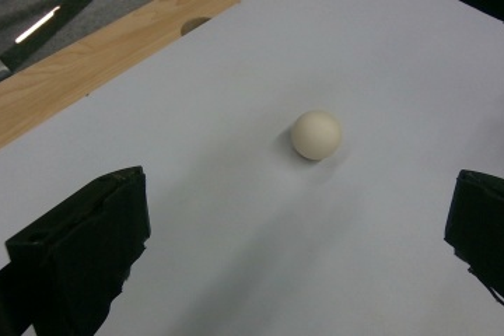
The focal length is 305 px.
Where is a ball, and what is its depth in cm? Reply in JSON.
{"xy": [315, 135], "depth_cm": 23.2}
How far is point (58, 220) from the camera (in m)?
0.063
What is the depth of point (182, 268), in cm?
21.2
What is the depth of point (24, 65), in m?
1.127
